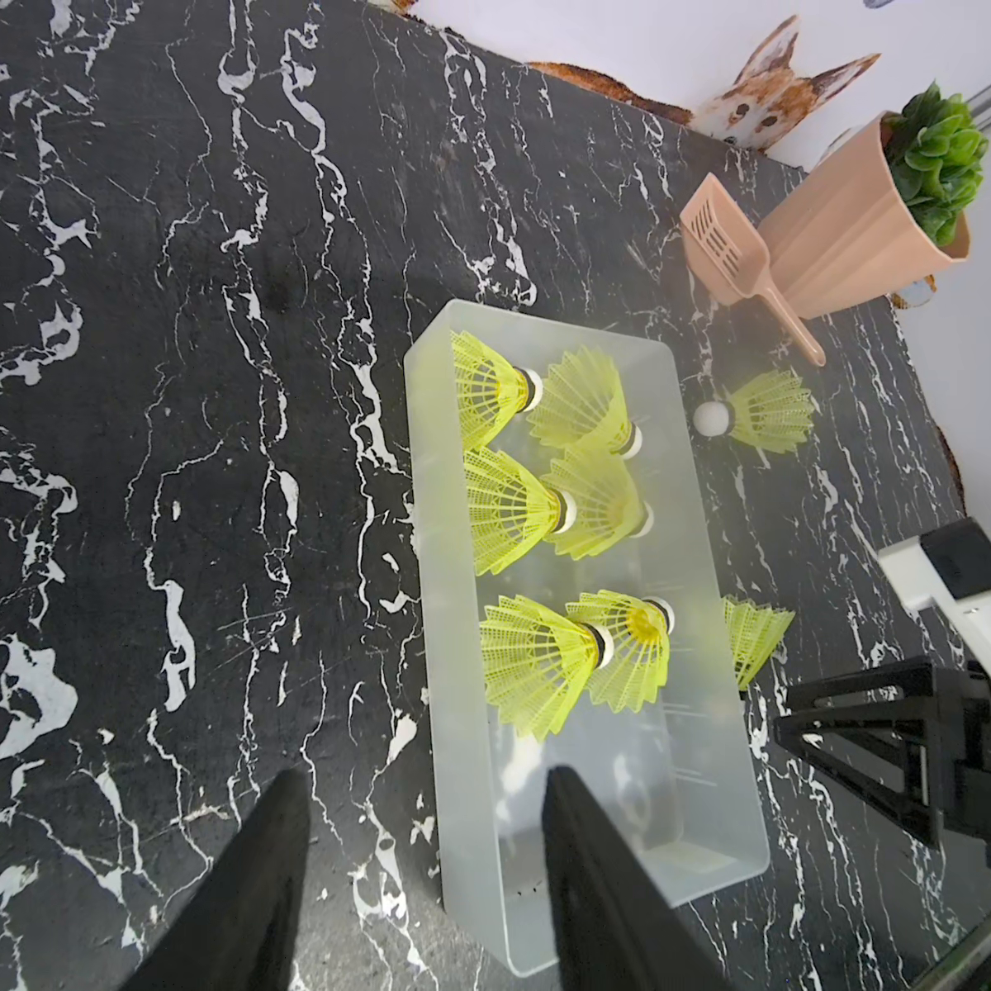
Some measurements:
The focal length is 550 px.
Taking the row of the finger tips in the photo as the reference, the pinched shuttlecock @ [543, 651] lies above it.
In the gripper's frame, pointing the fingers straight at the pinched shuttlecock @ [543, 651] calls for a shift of 6 cm right and 12 cm down.
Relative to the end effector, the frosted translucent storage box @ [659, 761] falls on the right.
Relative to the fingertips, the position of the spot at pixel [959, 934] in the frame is lower.
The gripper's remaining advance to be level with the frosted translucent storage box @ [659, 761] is 17 cm.
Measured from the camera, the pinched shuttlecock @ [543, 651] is 29 cm away.
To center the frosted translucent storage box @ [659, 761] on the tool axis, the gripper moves 14 cm right and 21 cm down.
